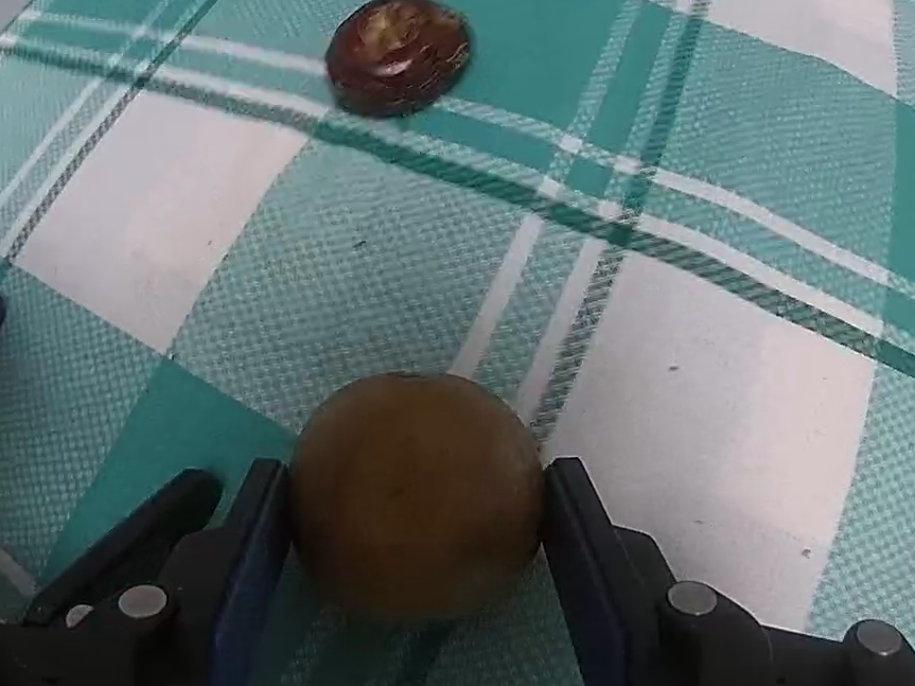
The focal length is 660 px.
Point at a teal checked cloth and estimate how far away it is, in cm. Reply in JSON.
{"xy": [877, 309], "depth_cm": 14.1}
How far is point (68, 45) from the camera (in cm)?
23.5
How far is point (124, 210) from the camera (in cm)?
18.8
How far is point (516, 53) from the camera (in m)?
0.192
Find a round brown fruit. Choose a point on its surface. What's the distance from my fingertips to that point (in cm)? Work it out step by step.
Where the fingertips would meet: pixel (417, 488), depth ≈ 12.9 cm
Round brown fruit: pixel (417, 480), depth ≈ 10.5 cm
Ahead = object depth - fingertip depth = 10.5 - 12.9 = -2.4 cm
Right of the fingertips ≈ 0.0 cm
Down from the fingertips ≈ -0.8 cm
Straight-line distance = √(ahead² + right² + down²) = √((-2.4)² + 0.0² + (-0.8)²) = 2.5 cm
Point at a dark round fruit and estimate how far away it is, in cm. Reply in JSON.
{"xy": [400, 50], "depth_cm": 17.2}
